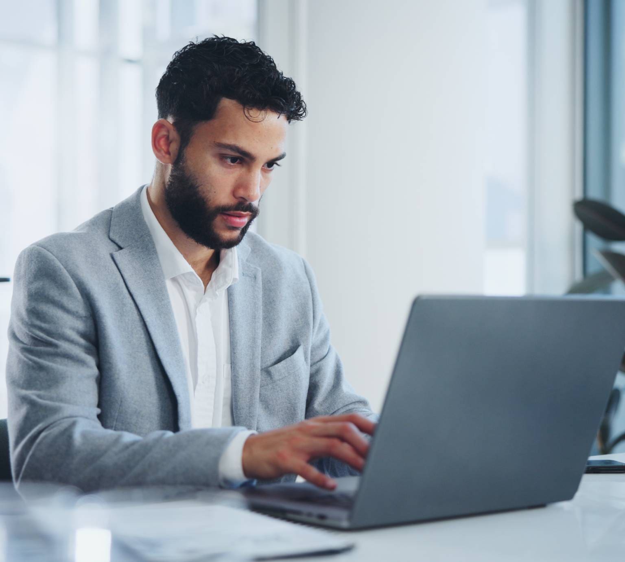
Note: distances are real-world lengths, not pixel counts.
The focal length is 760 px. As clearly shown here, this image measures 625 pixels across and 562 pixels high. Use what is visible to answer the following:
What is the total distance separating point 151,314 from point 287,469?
543mm

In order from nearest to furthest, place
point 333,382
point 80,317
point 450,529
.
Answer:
1. point 450,529
2. point 80,317
3. point 333,382

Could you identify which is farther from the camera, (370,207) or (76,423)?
(370,207)

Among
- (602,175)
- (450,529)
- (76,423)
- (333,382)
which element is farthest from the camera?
(602,175)

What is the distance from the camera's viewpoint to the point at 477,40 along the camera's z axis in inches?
131

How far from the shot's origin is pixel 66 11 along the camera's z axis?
2723mm

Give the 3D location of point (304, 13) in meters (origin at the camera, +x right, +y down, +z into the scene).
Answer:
(-0.03, -1.05, 2.98)

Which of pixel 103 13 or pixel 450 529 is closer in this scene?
pixel 450 529

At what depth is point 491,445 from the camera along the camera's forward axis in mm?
852

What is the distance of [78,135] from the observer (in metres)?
2.72

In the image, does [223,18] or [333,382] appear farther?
[223,18]

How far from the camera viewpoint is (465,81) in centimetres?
330

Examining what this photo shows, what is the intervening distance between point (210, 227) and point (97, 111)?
144 cm

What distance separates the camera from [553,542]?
0.80m

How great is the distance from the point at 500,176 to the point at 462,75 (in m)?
0.91

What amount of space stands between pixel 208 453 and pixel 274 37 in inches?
91.4

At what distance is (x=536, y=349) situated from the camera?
0.84 m

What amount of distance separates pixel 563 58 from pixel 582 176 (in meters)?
0.63

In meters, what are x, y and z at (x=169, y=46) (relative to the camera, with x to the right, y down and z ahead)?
(-0.54, -0.88, 2.87)

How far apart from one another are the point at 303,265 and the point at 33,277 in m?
0.62

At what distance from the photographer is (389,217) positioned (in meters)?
3.12

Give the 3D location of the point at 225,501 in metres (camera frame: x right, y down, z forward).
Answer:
(-0.10, 0.25, 0.88)

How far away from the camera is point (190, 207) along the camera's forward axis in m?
1.51
